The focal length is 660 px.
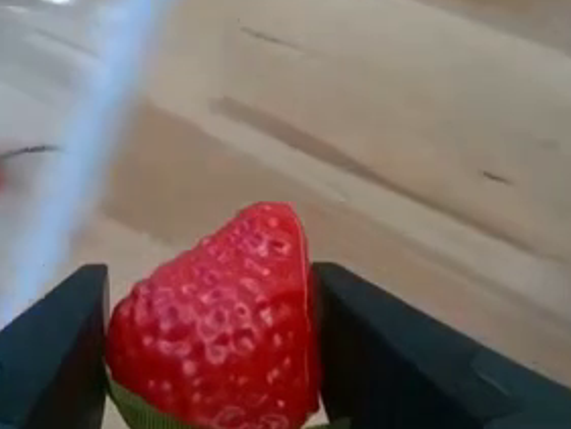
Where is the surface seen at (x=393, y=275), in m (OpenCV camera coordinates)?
(0.028, 0.016, 0.189)

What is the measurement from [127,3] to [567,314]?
0.144 metres

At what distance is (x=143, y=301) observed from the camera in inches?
3.65

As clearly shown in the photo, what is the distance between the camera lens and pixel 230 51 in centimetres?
18.4

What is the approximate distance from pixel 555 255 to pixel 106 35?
0.440 feet

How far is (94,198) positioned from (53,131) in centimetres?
2.5

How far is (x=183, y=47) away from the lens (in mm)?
185

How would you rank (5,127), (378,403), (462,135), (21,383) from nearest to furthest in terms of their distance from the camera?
1. (21,383)
2. (378,403)
3. (462,135)
4. (5,127)

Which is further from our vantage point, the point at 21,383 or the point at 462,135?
the point at 462,135

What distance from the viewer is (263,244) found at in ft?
0.335

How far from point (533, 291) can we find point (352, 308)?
0.352 feet

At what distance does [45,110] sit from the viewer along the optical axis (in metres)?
0.197

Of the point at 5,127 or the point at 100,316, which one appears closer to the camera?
the point at 100,316

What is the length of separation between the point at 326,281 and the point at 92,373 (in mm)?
36

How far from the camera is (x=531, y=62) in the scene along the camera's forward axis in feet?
0.564

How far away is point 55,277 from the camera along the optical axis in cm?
20.9

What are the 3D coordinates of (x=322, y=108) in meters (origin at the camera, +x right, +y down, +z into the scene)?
(0.009, -0.029, 0.183)

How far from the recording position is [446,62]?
17.5cm

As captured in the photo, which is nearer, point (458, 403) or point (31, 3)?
point (458, 403)

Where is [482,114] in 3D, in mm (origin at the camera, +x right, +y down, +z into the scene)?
(48, -25, 176)

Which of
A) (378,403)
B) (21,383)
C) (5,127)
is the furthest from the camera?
(5,127)

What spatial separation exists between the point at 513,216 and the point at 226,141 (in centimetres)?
7.6

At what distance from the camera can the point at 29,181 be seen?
0.204m
